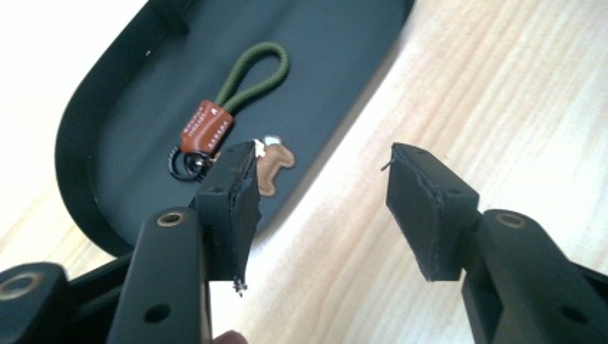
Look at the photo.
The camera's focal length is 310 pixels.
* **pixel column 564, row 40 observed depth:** 227 mm
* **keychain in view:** yes
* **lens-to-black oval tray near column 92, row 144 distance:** 223 mm
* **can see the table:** yes
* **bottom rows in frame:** no
